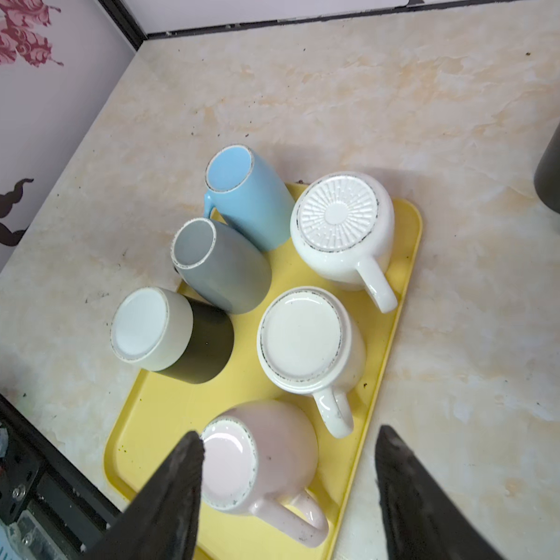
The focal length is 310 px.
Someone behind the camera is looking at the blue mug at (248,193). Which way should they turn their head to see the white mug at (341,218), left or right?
Right.
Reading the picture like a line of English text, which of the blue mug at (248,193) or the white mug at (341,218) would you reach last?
The white mug.
